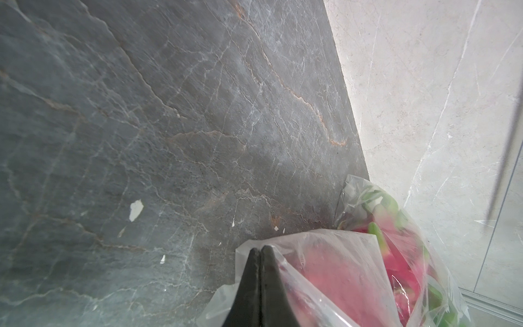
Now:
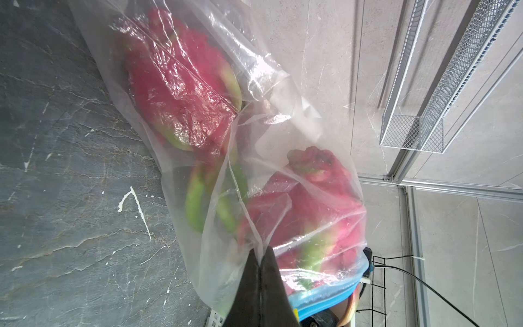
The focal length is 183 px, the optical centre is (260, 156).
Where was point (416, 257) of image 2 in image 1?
out of view
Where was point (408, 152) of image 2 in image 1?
out of view
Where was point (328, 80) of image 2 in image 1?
[454, 191]
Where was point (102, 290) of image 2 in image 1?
out of view
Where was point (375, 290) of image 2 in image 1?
out of view
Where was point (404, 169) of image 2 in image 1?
out of view
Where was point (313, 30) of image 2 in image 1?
[438, 146]
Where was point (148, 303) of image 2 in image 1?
out of view
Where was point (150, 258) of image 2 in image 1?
out of view
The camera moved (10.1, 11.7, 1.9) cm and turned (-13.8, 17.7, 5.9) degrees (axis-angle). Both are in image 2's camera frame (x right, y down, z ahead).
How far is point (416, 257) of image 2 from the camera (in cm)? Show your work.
Match in image 1: out of view, so can't triangulate
Depth by eye ≈ 68.0 cm
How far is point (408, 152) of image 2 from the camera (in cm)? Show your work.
Match in image 1: out of view, so can't triangulate
Depth by eye ≈ 62.9 cm
